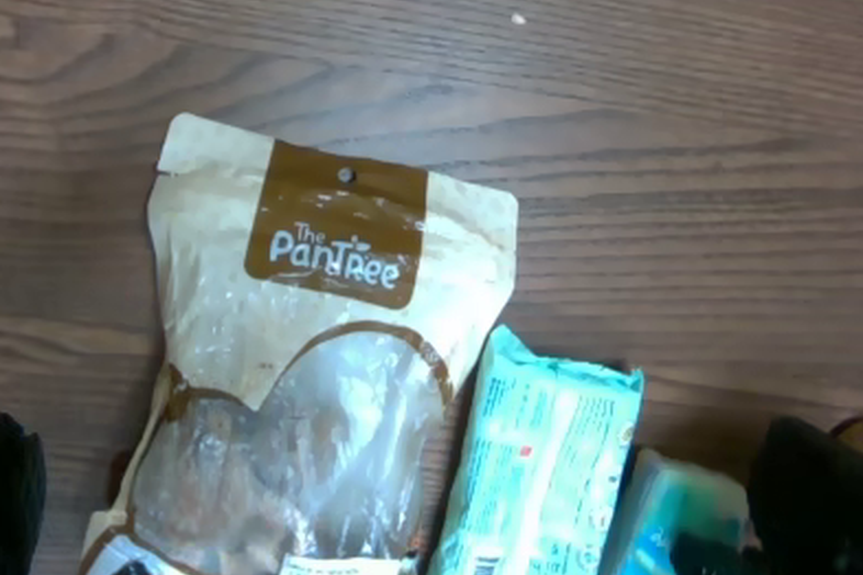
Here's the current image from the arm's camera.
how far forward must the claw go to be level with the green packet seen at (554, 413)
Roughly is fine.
Around 6 inches forward.

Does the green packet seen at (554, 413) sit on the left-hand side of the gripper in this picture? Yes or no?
No

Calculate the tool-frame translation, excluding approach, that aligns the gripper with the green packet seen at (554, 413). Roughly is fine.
Go 3 inches right and 6 inches down.

